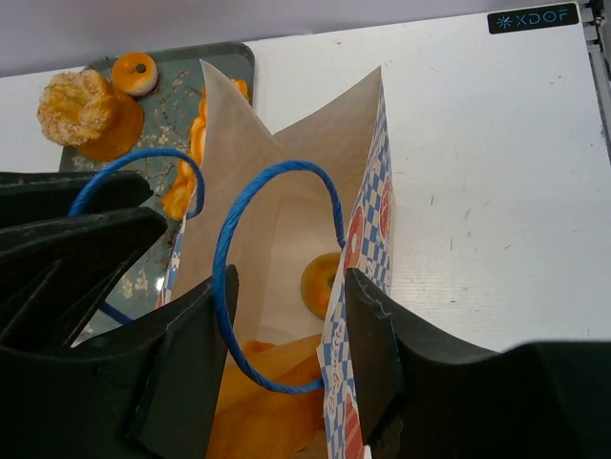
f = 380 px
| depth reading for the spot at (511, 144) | 465 mm |
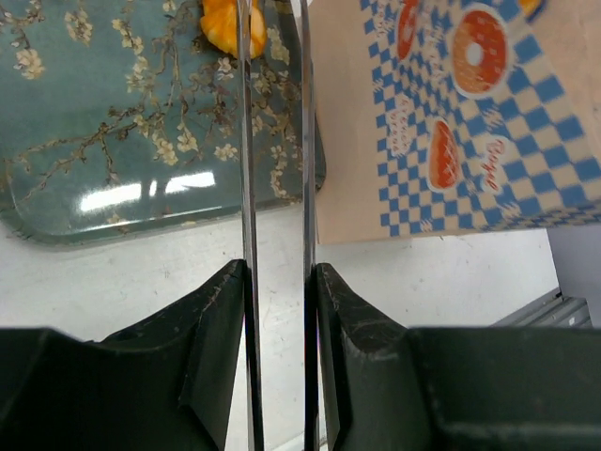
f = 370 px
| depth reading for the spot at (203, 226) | 365 mm |
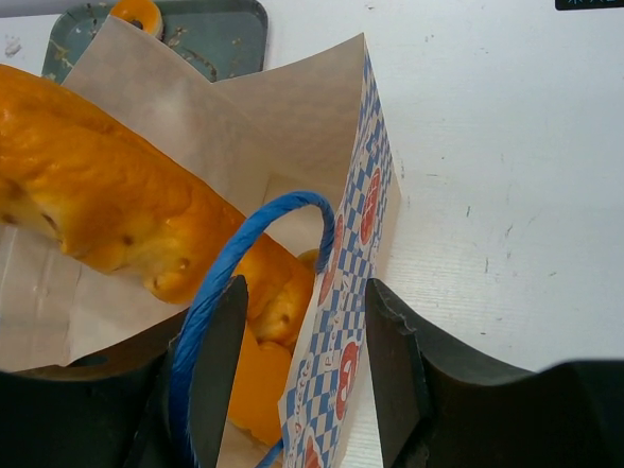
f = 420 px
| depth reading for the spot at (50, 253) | 254 mm |
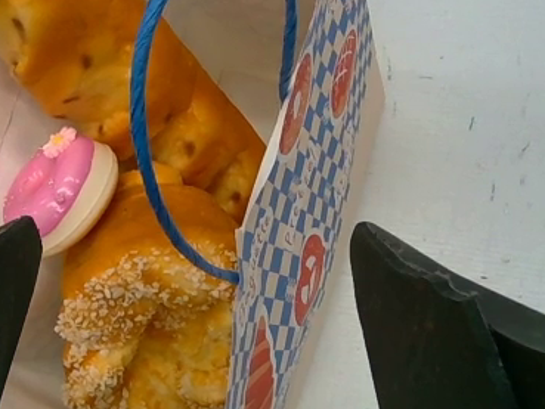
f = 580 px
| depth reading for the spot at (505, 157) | 485 mm |
